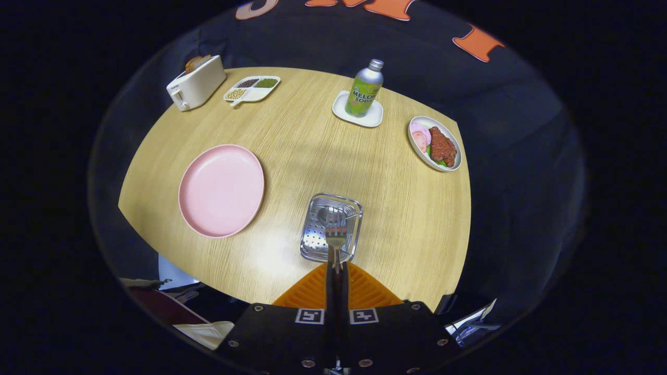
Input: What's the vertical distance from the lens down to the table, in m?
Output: 0.325 m
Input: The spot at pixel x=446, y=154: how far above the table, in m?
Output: 0.037 m
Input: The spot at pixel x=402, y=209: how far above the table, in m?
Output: 0.000 m
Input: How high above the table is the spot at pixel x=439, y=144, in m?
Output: 0.033 m
